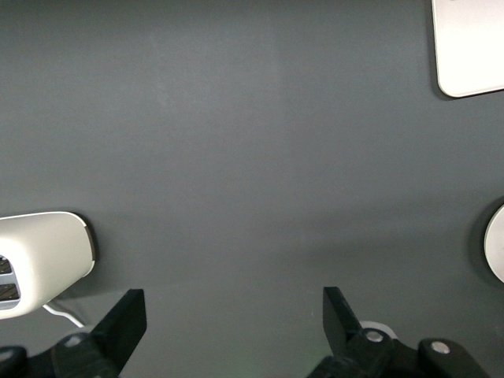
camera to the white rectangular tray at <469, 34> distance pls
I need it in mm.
around 510 millimeters

